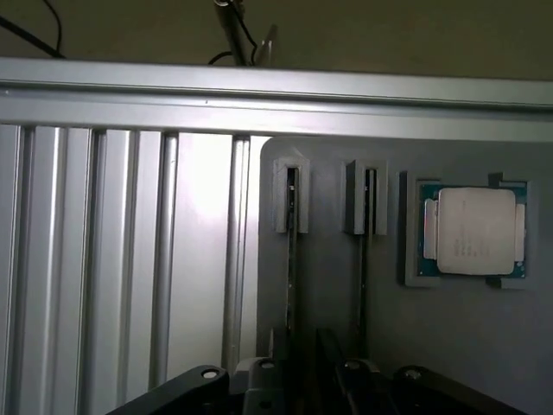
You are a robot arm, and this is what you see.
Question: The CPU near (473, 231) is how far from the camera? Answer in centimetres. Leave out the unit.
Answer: 16.2

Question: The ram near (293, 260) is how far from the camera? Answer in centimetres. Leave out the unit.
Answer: 16.2

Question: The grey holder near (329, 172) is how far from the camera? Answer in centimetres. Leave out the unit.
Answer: 17.7

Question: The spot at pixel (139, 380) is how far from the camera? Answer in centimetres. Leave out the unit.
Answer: 19.0

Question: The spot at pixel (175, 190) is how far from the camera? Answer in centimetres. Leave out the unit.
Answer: 19.2

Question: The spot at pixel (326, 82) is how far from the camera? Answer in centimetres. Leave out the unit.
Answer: 18.6

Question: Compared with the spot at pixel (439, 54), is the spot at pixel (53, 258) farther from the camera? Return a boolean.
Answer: False

